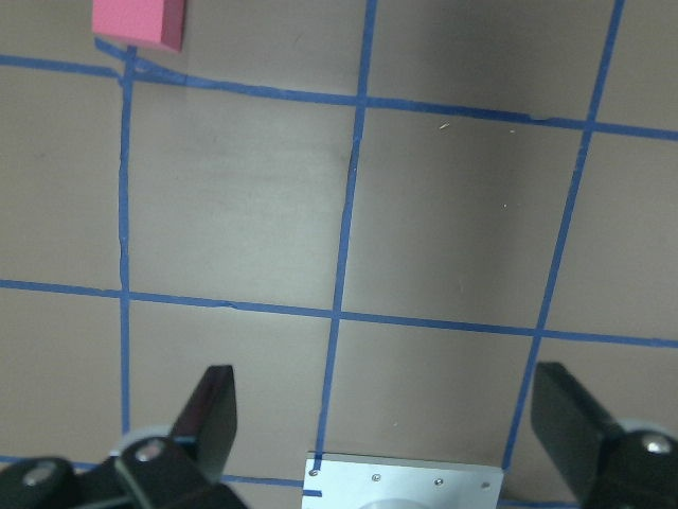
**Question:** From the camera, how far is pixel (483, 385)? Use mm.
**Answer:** Its depth is about 595 mm.

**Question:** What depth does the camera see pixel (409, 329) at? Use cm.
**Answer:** 57.3 cm, roughly.

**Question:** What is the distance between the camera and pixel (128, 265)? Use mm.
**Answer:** It's 545 mm away.

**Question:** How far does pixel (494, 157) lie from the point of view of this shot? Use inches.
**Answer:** Roughly 20.4 in from the viewpoint.

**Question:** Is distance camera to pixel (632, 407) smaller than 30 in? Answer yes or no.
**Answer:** yes

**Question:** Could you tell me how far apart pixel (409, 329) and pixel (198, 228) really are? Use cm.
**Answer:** My estimate is 26.2 cm.

